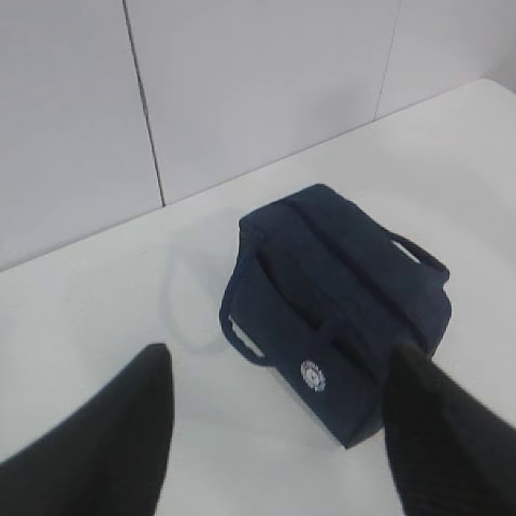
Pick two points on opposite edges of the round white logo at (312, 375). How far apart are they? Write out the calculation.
Real span ≈ 3.2 cm
Edge pixels: (303, 361), (323, 391)
Span in the image = √((323 - 303)² + (391 - 361)²) = 36 px
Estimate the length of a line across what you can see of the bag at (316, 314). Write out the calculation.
Real span ≈ 17.4 cm
Edge pixels: (278, 369), (379, 226)
Span in the image = √((379 - 278)² + (369 - 226)²) = 175 px
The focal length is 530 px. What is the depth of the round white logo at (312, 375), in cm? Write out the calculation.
Distance = focal length × real span / span in the image = 530 × 3.2 / 36 = 47.1 cm
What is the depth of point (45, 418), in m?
0.564
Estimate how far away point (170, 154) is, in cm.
70.2
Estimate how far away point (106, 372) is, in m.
0.602
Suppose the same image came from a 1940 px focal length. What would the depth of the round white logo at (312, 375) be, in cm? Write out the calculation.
Distance = focal length × real span / span in the image = 1940 × 3.2 / 36 = 172.4 cm
